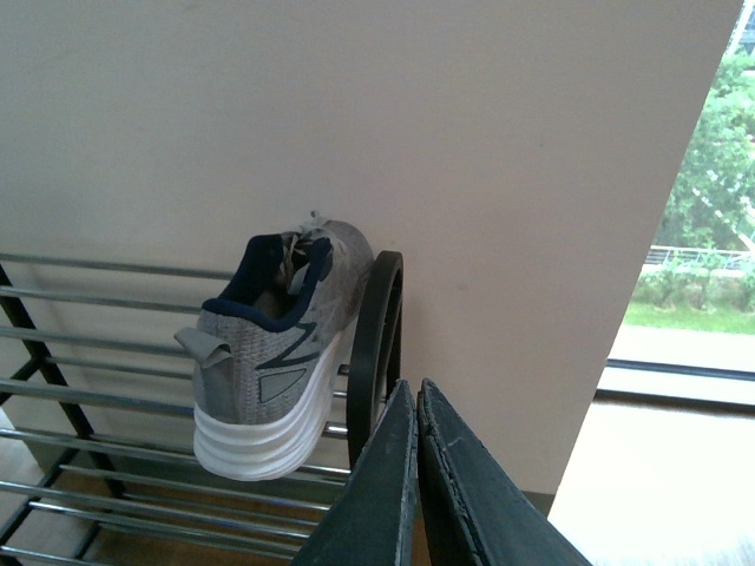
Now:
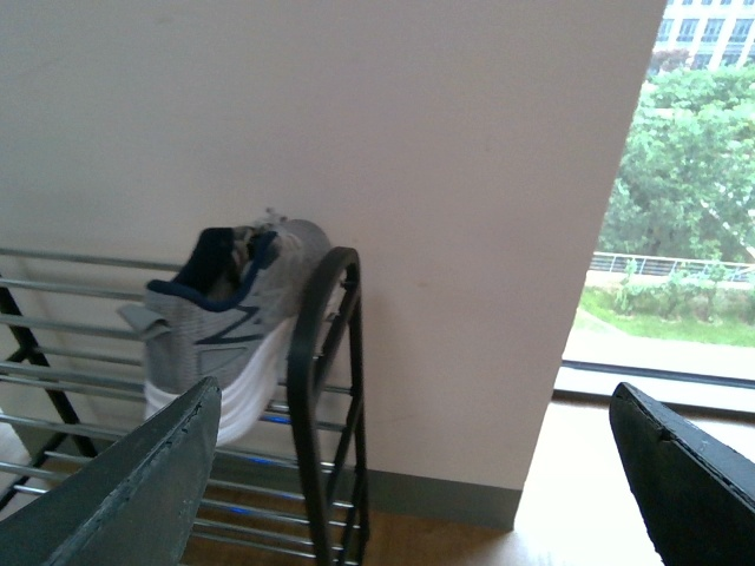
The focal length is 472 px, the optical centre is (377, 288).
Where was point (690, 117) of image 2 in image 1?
hidden
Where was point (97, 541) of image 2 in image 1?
on the gripper
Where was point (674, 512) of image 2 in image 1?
on the gripper
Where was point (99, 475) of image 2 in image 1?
on the gripper
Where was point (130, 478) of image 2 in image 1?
on the gripper
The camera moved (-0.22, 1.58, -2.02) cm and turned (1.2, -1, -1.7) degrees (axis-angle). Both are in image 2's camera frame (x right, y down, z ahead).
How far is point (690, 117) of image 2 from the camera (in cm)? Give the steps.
Match in image 1: hidden, so can't triangulate
Estimated depth ≈ 77.1 cm
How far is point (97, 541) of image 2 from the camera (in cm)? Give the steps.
Match in image 1: it moves with the camera, so can't triangulate
Estimated depth ≈ 6.2 cm
